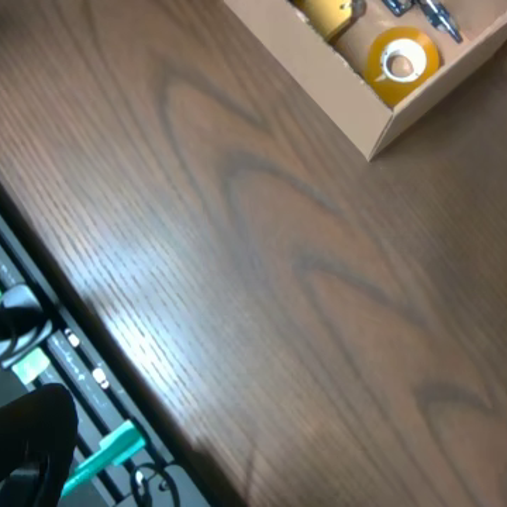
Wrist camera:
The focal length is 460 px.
[request] If I nudge the gripper to the left, will it move away from the box at (324, 65)? (Y/N)
[reply] Y.
[request] The gripper should back off from the tape roll at (406, 61); which way should it move sideways?
[reply] Left.
[request] Should the gripper go up or down in the frame to approach the tape roll at (406, 61)?
[reply] Up.
[request] If the camera-carrying gripper advances 51 cm, do the fingertips travel past the point even with the box at (324, 65)? (Y/N)
[reply] Y.
[request] In this image, which way should the gripper move vertically to get farther from the box at (324, 65)? Answer up or down.
[reply] Down.
